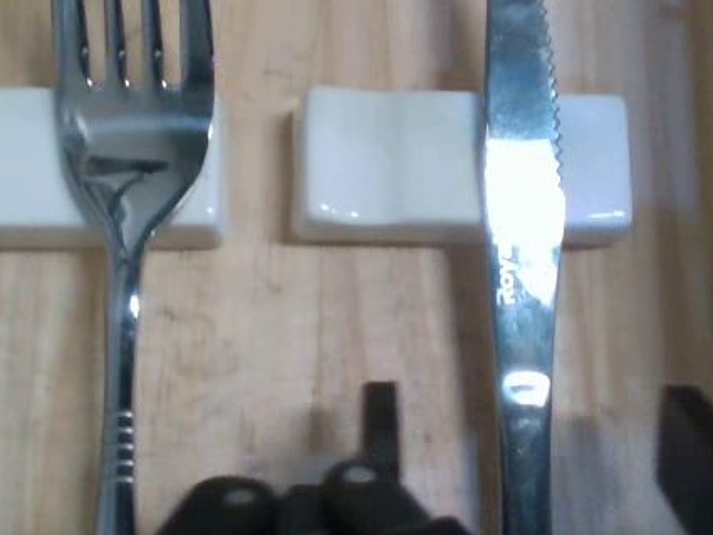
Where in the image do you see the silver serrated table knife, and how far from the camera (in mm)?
(520, 168), 225 mm

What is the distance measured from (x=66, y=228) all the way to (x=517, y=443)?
107 millimetres

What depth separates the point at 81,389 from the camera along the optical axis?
0.723 ft

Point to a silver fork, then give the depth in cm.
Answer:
(128, 119), 21.0 cm

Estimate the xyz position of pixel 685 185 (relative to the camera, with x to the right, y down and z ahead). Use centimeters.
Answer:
(7.9, -2.0, 24.6)

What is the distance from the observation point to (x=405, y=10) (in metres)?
0.248

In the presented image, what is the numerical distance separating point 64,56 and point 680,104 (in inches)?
5.71

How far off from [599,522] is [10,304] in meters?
0.138

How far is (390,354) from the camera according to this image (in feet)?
0.754

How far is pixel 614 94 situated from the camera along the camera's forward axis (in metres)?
0.249

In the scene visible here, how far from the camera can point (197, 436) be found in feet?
0.727

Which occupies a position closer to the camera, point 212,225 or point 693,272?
point 212,225

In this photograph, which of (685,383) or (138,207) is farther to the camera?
(685,383)

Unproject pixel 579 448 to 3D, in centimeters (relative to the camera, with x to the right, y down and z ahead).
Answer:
(5.0, 4.1, 23.0)

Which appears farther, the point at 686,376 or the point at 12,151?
the point at 686,376

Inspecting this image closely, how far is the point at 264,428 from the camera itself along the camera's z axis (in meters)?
0.223

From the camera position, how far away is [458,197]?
223 millimetres

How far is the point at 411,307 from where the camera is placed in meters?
0.233
